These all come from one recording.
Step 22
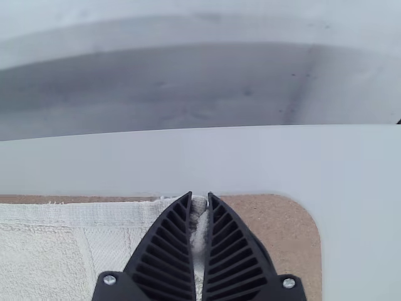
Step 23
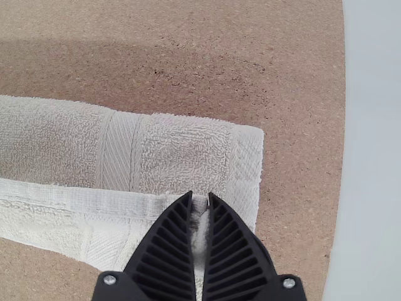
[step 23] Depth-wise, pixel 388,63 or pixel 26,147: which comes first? Pixel 26,147.
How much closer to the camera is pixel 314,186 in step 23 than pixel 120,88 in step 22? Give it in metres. 0.324 m.
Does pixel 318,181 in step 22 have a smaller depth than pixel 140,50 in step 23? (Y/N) N.
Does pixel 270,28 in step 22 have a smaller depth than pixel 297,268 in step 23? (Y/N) N.
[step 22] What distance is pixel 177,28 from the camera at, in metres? 0.434 m.
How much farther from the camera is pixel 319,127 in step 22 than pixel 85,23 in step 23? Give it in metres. 0.062 m.
